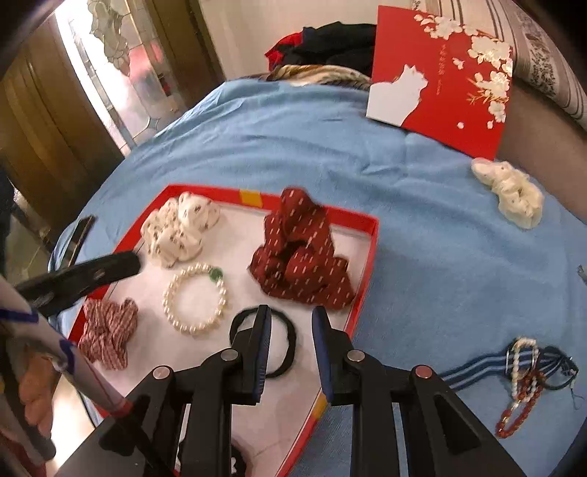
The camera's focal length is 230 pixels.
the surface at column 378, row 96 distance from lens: 286 mm
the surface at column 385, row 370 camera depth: 67 mm
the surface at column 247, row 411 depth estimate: 131 mm
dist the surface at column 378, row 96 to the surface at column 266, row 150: 211 mm
